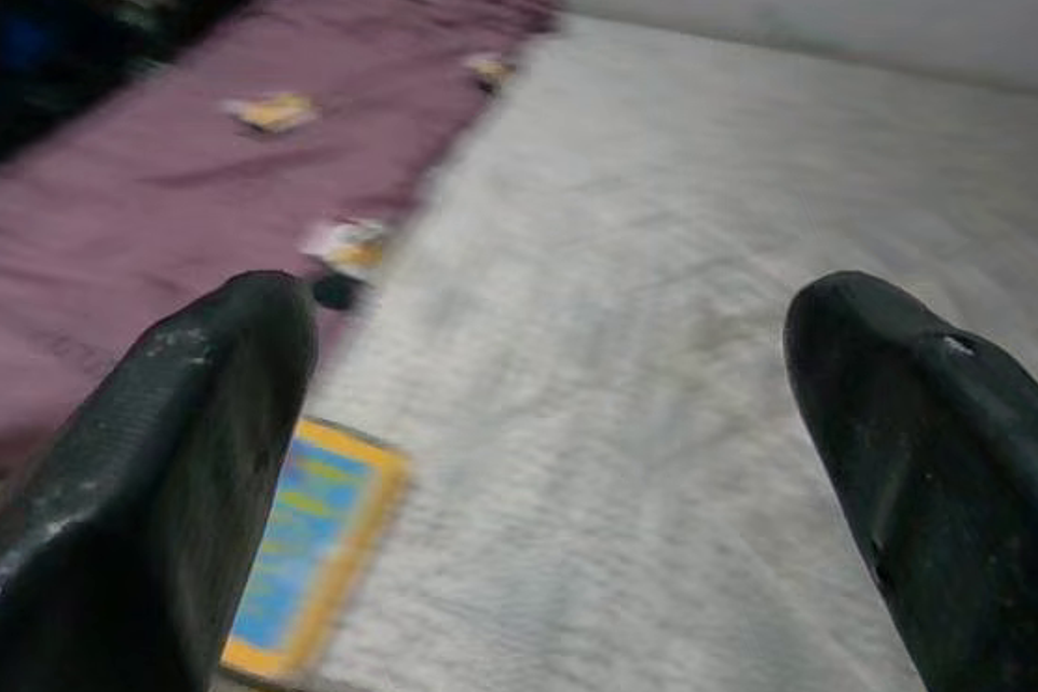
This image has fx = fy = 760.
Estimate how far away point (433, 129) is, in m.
0.950
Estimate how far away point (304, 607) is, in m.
0.446
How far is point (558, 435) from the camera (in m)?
0.586
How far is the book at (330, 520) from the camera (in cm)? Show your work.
Real span: about 16.3 cm
Edges: (278, 677), (359, 433)
Span in pixels = sqrt((359 - 278)^2 + (677 - 433)^2) = 257 px
Distance from the camera = focal length * real span / span in pixels = 760 * 16.3 / 257 = 48.2 cm
